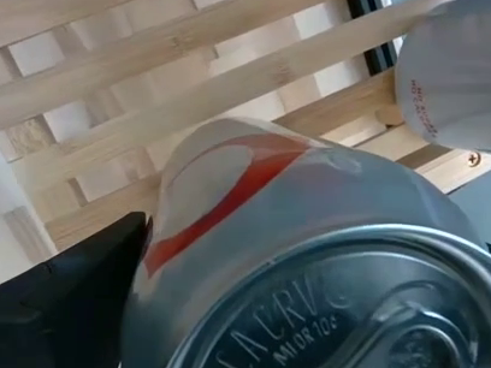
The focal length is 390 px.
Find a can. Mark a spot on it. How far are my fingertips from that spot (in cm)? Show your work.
Where the fingertips would meet: at (283, 232), depth ≈ 10.9 cm
Can: at (320, 230), depth ≈ 6.2 cm
Forward = object depth − fingertip depth = 6.2 − 10.9 = -4.7 cm
Right of the fingertips ≈ 0.1 cm
Down from the fingertips ≈ -0.8 cm
Distance = √(forward² + right² + down²) = √((-4.7)² + 0.1² + (-0.8)²) = 4.8 cm
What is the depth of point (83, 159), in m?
0.154
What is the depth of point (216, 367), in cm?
6.4
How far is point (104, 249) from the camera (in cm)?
8.1
